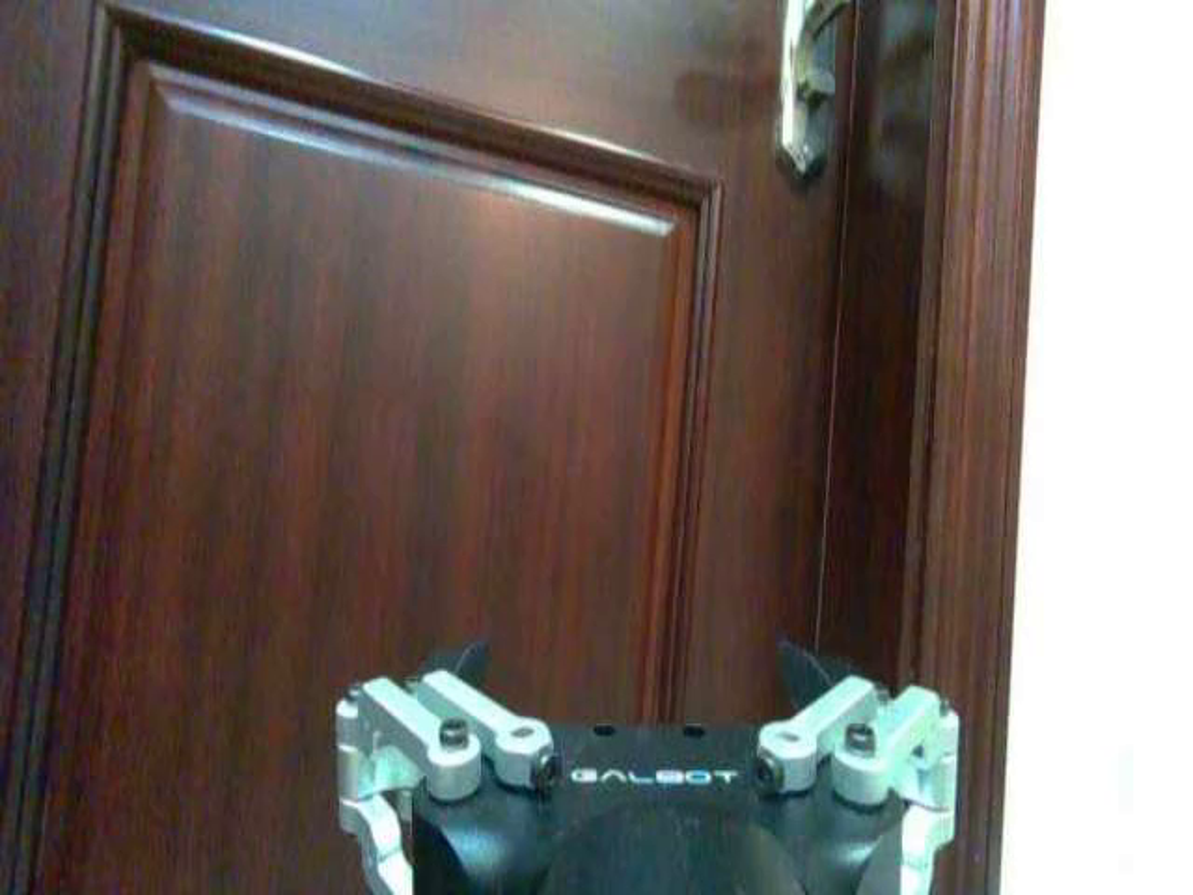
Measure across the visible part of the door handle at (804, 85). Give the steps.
Real size ≈ 4.3 cm
Endpoints: (782, 82), (834, 90)
Size in the image = √((834 − 782)² + (90 − 82)²) = 53 px
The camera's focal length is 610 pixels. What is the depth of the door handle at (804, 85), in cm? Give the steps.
Distance = focal length × real size / size in the image = 610 × 4.3 / 53 = 49.5 cm
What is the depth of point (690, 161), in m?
0.51
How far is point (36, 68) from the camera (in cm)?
39.0
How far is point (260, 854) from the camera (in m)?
0.42
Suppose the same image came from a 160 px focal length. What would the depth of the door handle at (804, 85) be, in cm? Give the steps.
Distance = focal length × real size / size in the image = 160 × 4.3 / 53 = 13.0 cm
